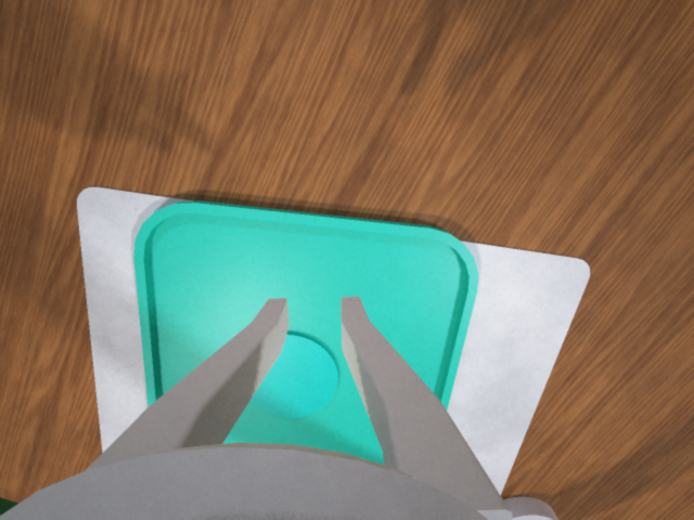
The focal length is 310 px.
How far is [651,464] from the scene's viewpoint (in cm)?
33.0

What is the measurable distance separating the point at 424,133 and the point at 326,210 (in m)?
0.09

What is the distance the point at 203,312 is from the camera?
0.875 feet

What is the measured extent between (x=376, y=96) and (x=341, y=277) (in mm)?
138

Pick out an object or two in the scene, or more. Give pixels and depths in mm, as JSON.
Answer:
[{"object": "tray", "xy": [310, 265], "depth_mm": 255}, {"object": "coaster", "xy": [298, 379], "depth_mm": 283}]

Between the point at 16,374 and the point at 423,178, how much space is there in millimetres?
401

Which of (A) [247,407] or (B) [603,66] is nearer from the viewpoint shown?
(B) [603,66]

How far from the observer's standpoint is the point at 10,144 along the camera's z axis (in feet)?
0.75

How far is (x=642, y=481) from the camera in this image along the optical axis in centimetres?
33.8

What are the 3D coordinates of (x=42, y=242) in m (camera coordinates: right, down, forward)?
(-0.243, -0.014, 0.252)

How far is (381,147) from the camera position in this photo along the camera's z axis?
233mm

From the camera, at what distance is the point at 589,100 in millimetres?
225

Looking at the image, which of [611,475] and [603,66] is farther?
[611,475]

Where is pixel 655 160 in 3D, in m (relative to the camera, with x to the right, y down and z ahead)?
(0.233, -0.075, 0.238)

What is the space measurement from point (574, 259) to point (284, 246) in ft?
0.78

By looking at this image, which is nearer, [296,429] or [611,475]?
[296,429]

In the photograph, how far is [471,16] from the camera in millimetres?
209

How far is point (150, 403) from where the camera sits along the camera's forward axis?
28.4 cm
